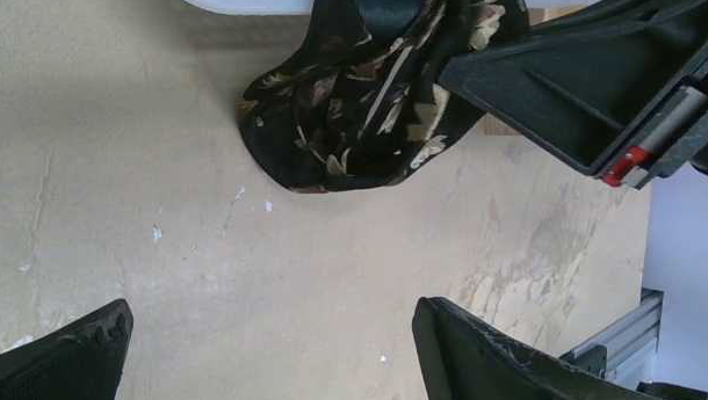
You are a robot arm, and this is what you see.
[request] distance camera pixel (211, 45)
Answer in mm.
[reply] The camera is separated from pixel (211, 45) by 267 mm.
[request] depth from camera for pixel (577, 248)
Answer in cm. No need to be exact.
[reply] The z-distance from the camera to pixel (577, 248) is 60 cm.
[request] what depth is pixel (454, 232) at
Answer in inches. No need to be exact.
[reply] The depth of pixel (454, 232) is 17 in.
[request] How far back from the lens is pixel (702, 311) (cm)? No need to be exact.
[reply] The depth of pixel (702, 311) is 75 cm.
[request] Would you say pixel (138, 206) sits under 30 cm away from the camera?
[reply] Yes
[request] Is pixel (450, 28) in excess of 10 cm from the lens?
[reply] Yes
